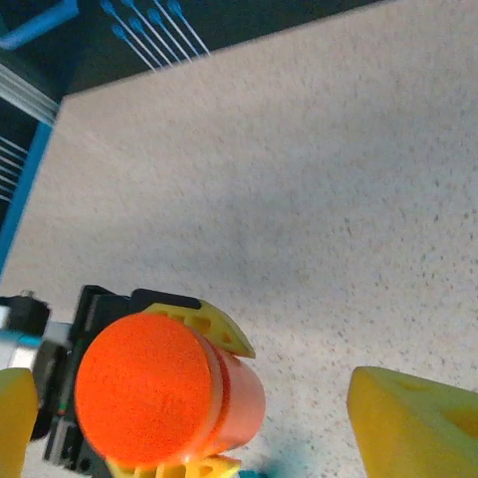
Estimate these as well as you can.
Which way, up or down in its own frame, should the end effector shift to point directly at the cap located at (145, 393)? It's down in the gripper's frame.
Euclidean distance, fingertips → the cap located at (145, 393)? I estimate 4.3 cm.
